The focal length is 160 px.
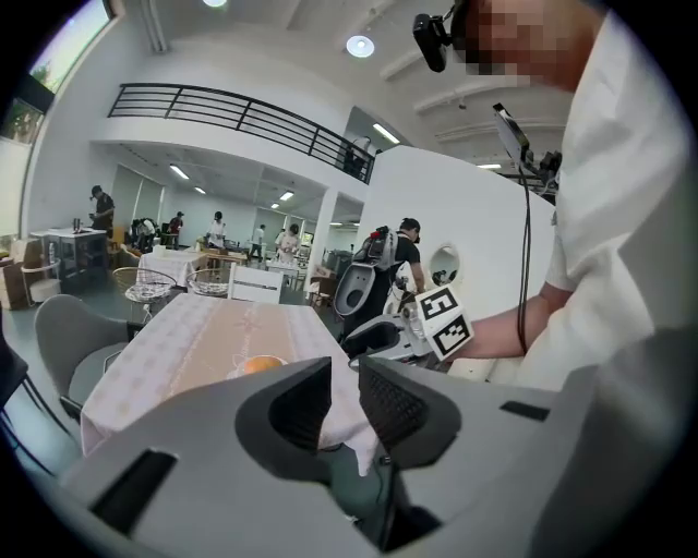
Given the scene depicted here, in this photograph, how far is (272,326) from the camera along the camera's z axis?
63.1cm

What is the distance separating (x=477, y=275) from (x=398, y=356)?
230.9 cm

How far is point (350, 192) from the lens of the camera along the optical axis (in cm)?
359.4

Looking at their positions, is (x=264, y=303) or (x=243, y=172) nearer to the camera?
(x=264, y=303)

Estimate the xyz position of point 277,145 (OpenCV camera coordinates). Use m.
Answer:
(-1.357, -2.551, 2.487)

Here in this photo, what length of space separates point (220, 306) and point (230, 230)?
6.181 m

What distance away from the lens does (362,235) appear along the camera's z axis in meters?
3.754

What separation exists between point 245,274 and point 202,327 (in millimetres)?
652

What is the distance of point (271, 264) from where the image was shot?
3.295m

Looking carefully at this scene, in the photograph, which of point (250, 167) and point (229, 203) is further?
point (229, 203)

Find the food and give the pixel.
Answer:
(259, 366)

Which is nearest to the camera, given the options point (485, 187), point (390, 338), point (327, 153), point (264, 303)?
point (390, 338)

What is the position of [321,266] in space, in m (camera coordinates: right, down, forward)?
(-0.566, -0.254, 3.338)

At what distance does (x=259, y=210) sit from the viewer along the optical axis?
5391 mm

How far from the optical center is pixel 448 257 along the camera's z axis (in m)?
2.177

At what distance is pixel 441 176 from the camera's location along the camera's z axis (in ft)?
7.588

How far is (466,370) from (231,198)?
758.4cm

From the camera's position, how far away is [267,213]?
5.592 metres
